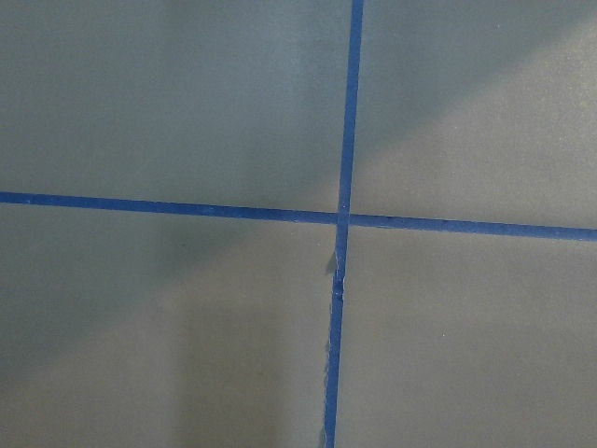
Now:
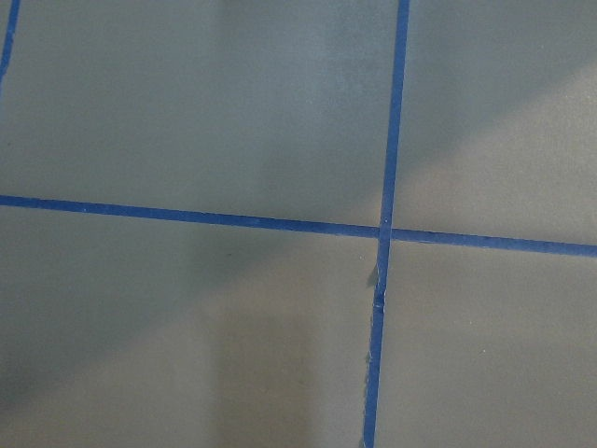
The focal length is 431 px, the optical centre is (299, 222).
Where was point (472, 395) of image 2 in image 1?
[432, 380]
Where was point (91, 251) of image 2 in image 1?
[37, 245]
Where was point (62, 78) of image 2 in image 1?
[0, 62]
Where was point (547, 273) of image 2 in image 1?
[504, 256]
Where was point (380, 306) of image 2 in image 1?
[339, 294]
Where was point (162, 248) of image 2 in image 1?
[112, 240]
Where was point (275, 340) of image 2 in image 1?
[233, 331]
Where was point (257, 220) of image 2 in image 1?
[212, 209]
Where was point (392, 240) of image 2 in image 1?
[350, 226]
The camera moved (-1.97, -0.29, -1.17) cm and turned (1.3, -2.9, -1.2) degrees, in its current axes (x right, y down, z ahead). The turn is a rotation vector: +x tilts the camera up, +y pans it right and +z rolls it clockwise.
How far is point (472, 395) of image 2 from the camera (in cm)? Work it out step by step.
Same point in image 1: (432, 380)
Lens distortion: small
Without the rotation = (432, 380) rotated by (-1.3, 2.9, 1.2) degrees = (454, 397)
Disparity in x = 454 − 472 = -18 px
Pixels from centre = 454 − 299 = 155 px
Depth = (focal length × move right − pixels from centre × move ahead) ÷ disparity = (431 × (-1.97) − 155 × (-1.17)) ÷ (-18) = (-849.07 − (-181.35)) ÷ (-18) = -667.72 ÷ (-18) = 37.1 cm
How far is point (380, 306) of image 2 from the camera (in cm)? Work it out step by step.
Same point in image 1: (339, 294)
Lens distortion: small
Without the rotation = (339, 294) rotated by (-1.3, 2.9, 1.2) degrees = (360, 306)
Disparity in x = 360 − 380 = -20 px
Pixels from centre = 360 − 299 = 61 px
Depth = (focal length × move right − pixels from centre × move ahead) ÷ disparity = (431 × (-1.97) − 61 × (-1.17)) ÷ (-20) = (-849.07 − (-71.37)) ÷ (-20) = -777.7 ÷ (-20) = 38.9 cm
